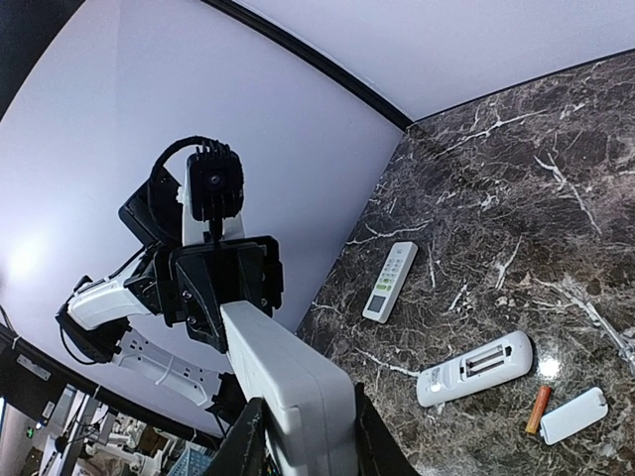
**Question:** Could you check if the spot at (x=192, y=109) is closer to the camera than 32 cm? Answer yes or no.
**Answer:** no

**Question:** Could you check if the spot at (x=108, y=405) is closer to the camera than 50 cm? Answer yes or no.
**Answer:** no

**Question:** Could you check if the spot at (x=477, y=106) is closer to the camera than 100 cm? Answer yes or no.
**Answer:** yes

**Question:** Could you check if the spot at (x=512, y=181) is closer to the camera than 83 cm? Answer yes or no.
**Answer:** yes

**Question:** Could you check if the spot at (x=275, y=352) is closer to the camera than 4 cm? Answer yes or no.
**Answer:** no

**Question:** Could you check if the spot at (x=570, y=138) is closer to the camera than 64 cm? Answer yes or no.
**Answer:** yes

